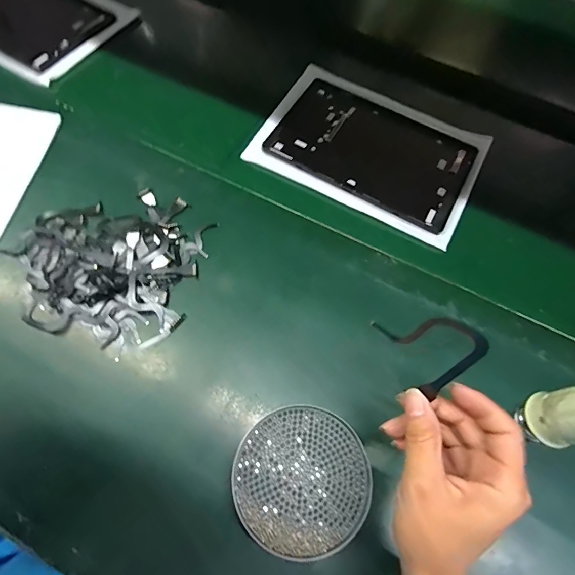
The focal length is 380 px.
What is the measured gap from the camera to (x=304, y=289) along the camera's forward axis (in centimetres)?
40.4

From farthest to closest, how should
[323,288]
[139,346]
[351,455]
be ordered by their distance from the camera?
[323,288]
[139,346]
[351,455]

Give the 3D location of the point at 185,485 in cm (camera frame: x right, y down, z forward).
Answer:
(-9.2, 17.8, 34.4)

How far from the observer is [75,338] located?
365mm

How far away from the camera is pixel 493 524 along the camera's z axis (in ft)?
0.69

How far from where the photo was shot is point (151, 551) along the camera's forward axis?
1.031 feet

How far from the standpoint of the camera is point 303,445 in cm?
33.1

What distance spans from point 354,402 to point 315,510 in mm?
100

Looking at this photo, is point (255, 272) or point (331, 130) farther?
point (331, 130)

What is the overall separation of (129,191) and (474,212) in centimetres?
40.5

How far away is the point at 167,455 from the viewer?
351 millimetres

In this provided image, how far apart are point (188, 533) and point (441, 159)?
0.50 metres

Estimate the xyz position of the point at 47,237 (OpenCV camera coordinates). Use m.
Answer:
(-0.252, -0.053, 0.402)

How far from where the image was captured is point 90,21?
0.56m

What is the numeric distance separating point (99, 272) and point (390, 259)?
303mm

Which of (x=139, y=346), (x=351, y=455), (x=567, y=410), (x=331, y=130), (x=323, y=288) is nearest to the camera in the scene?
(x=567, y=410)

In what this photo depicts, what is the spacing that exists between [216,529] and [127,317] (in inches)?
8.17

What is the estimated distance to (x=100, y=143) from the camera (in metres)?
0.47

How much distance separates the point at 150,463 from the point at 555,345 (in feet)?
1.34

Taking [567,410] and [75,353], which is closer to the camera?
[567,410]

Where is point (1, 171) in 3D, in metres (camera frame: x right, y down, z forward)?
(-0.403, -0.163, 0.537)

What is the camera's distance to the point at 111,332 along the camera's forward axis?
1.209 ft
